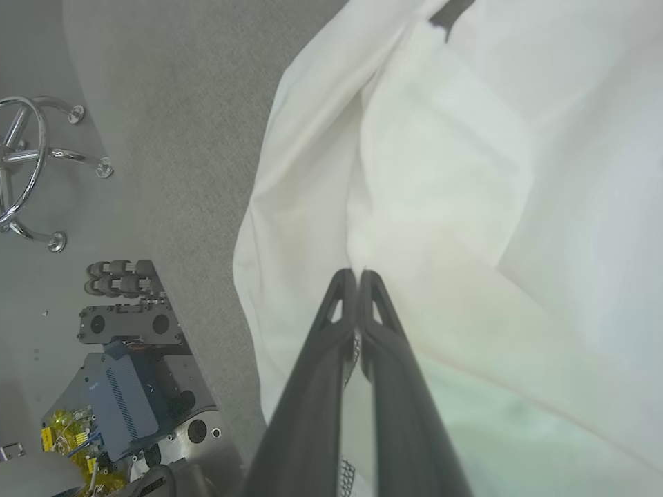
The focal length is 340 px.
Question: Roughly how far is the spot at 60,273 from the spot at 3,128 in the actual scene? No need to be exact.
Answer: 20 inches.

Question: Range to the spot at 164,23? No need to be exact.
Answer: 11 inches.

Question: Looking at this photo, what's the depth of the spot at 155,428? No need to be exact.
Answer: 20 inches.

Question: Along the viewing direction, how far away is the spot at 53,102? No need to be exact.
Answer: 43 inches.

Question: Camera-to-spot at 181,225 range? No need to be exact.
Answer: 10 inches.

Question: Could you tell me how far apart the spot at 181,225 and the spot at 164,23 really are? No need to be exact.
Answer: 7 inches.

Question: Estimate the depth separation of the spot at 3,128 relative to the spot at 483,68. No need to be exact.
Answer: 35 inches.

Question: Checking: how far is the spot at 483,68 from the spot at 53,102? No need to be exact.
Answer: 54 inches.

